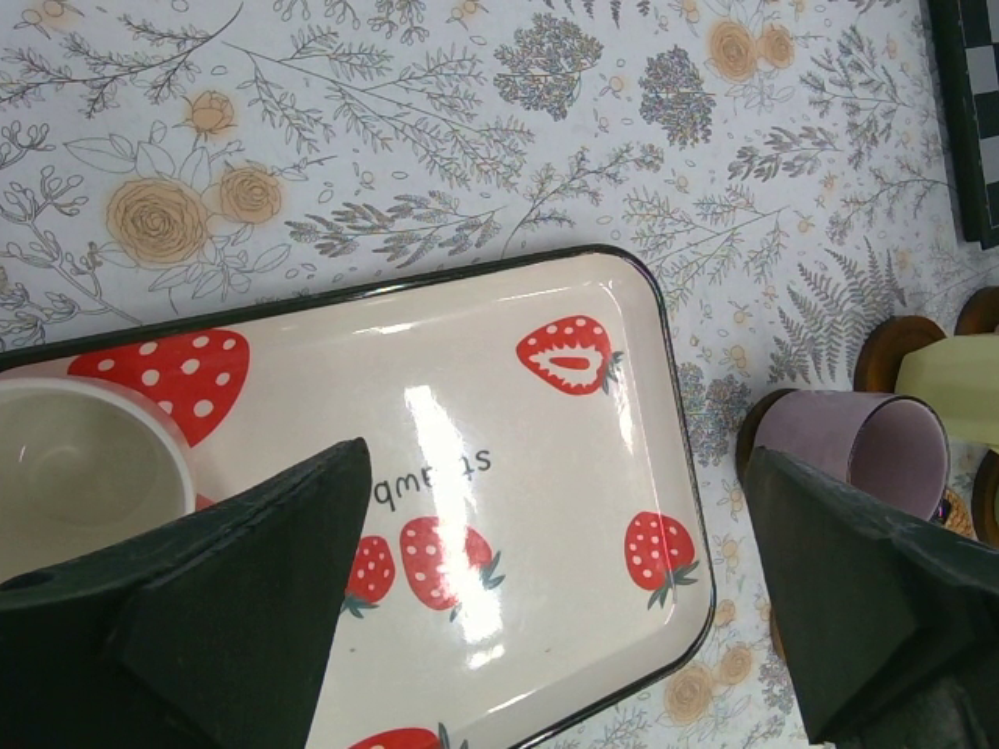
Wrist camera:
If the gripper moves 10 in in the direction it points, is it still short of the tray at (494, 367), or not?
no
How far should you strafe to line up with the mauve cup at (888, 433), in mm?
The horizontal offset in the image from the tool tip to the mauve cup at (888, 433) is 206 mm right.
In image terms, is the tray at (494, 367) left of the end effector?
yes
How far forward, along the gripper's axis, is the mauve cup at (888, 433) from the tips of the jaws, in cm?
The approach-axis offset between the TCP and the mauve cup at (888, 433) is 16.7 cm.
